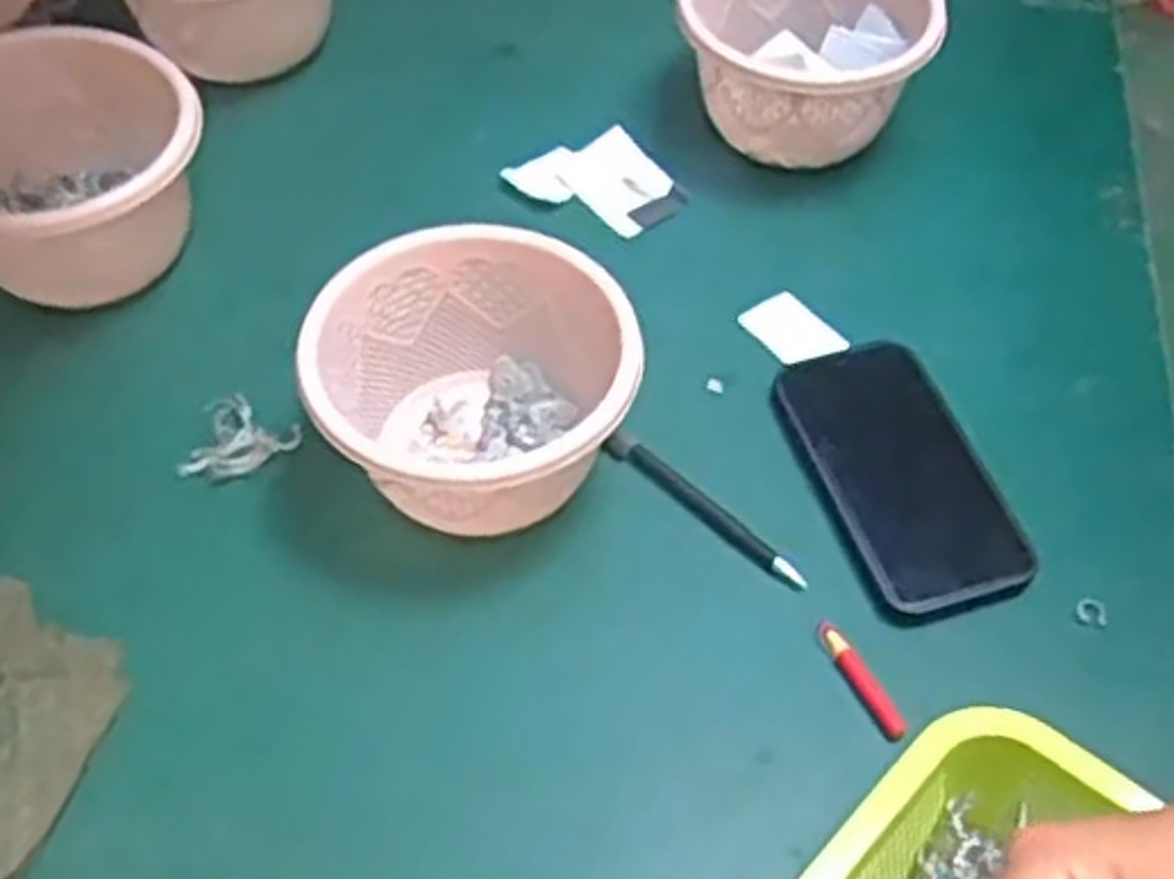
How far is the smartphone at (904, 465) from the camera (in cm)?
64.3
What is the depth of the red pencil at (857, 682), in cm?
57.7
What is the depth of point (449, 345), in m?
0.56
